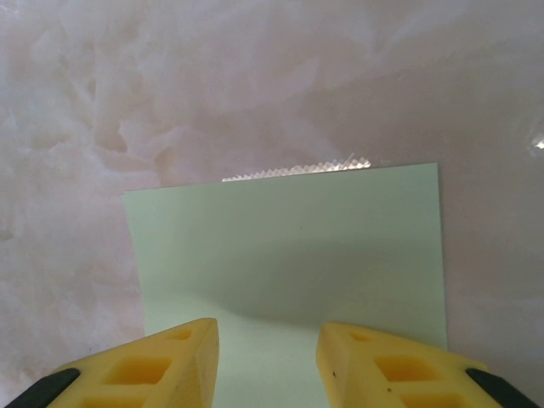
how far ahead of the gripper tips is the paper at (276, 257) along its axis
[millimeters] The paper: 8 mm.
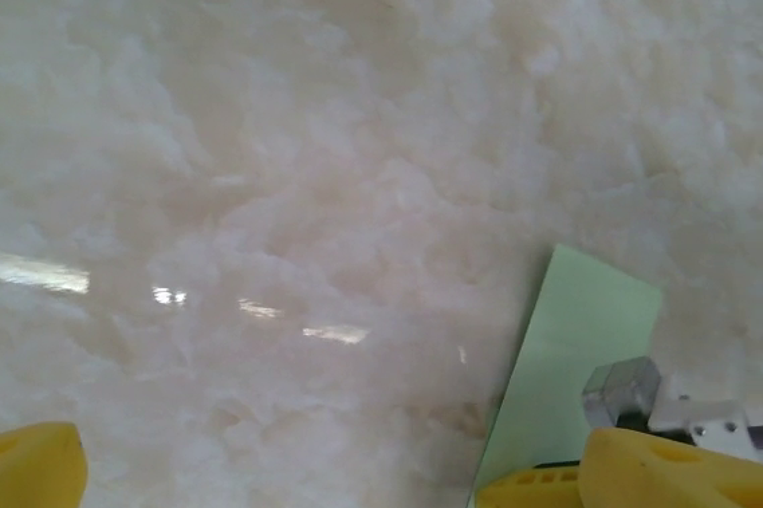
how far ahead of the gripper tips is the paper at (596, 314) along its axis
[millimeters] The paper: 205 mm.
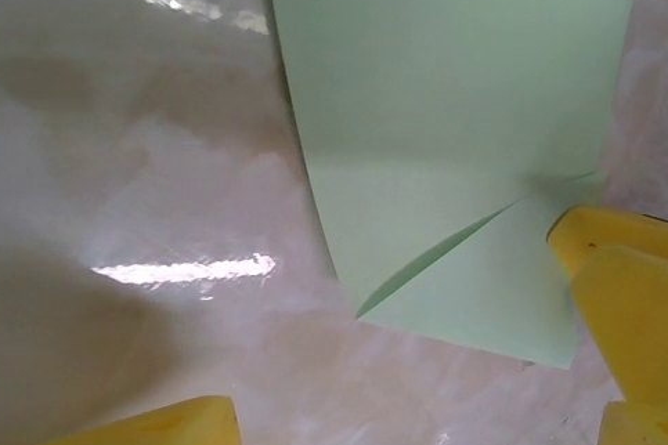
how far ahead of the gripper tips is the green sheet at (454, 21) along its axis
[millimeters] The green sheet at (454, 21): 46 mm.
